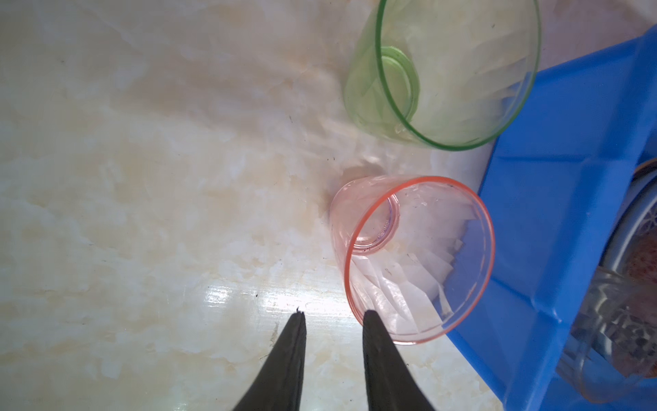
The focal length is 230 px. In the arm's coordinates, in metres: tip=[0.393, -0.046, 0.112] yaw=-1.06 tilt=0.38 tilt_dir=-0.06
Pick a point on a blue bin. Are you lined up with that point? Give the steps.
Blue bin: pixel (569, 150)
Going straight down, the gripper lands at: (304, 242)
Offset right in the image ≈ 0.167 m
Offset up in the image ≈ 0.069 m
Image right, in the arm's axes = (cos(yaw), sin(yaw)) = (cos(-1.06), sin(-1.06)) = (0.489, -0.872)
Image up, in the arm's axes = (-sin(yaw), cos(yaw)) = (0.872, 0.489)
Move = offset right × image right + offset up × image up = 0.167 × (0.489, -0.872) + 0.069 × (0.872, 0.489) = (0.142, -0.112) m
Goal = tip + move = (0.393, -0.046) + (0.142, -0.112) = (0.535, -0.158) m
Length of the move = √(0.142² + (-0.112)²) = 0.181 m
Lined up (within 0.02 m)? 0.181 ≥ 0.02, so no
